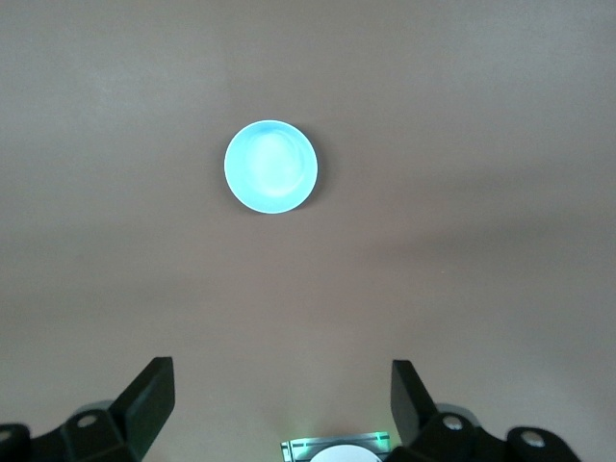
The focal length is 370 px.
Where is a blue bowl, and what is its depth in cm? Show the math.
Position in the image: (270, 159)
Opposite edges: (224, 166), (317, 166)
Size in the image = 317 - 224 = 93 px
Real size: about 12.1 cm
Distance from the camera = focal length * real size / size in the image = 370 * 12.1 / 93 = 48.1 cm
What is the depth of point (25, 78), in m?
0.489
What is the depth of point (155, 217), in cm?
54.7
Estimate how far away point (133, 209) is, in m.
0.543
